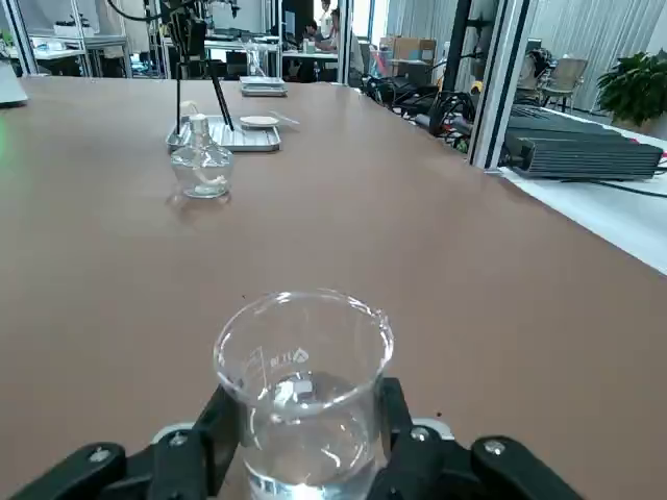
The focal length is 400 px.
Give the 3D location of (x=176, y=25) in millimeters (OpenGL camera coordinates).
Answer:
(-218, 312, -551)

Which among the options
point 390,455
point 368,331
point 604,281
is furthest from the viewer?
point 604,281

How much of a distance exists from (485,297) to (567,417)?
0.414ft

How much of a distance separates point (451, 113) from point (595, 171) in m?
0.391

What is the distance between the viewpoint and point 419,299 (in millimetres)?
343

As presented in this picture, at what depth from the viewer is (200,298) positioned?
1.069ft

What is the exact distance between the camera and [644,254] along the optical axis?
0.457 metres

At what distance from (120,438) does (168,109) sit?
0.969 metres

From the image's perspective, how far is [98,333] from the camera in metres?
0.282

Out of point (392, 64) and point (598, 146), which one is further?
point (392, 64)

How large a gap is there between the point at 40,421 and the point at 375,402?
19.6 centimetres

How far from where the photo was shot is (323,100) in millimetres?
1295

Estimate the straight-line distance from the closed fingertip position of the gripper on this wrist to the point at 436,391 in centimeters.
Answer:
12.7

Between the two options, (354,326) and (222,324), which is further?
(222,324)

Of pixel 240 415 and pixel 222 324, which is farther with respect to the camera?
pixel 222 324

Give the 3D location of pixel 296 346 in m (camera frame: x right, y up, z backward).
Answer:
(-0.016, -0.040, -0.171)

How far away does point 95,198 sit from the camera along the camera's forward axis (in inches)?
19.35

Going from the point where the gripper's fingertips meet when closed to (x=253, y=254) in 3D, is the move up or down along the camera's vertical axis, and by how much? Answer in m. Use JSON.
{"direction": "up", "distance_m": 0.052}

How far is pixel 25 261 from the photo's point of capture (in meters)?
0.357

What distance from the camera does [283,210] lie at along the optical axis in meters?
0.493

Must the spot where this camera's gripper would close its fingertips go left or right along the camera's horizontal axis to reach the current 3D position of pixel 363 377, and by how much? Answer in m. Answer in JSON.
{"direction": "right", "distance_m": 0.020}

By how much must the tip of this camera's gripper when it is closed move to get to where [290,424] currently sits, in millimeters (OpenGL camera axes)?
(-6, -1, 25)

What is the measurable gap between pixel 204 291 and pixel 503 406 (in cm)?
23.8

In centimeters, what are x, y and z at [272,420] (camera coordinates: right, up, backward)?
(-2.0, -5.4, -12.9)

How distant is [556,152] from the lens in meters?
0.691

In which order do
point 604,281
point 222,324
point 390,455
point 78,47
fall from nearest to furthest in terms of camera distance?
1. point 390,455
2. point 222,324
3. point 604,281
4. point 78,47

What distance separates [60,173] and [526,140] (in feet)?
2.417
